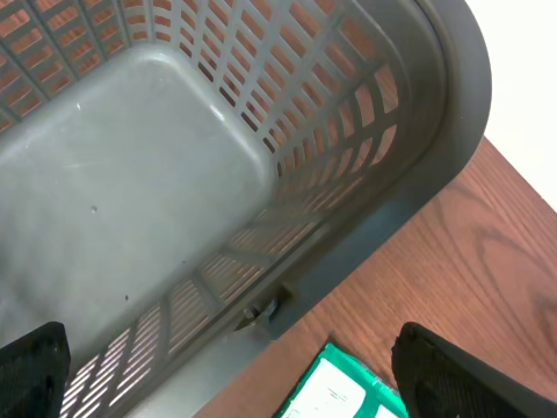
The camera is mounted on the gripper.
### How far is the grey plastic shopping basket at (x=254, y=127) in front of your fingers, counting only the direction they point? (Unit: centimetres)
approx. 35.0 centimetres

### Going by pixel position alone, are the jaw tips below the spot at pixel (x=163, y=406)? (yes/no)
no

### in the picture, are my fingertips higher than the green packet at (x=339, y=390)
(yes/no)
yes

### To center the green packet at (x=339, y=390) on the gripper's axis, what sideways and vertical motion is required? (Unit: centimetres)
right by 11.9 centimetres, down by 28.4 centimetres

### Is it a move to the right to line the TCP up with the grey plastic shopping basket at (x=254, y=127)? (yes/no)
yes

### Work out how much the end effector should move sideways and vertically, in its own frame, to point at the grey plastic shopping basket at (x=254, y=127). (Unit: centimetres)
right by 2.8 centimetres, down by 3.1 centimetres

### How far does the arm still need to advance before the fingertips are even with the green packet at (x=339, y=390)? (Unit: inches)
approx. 8.2 inches

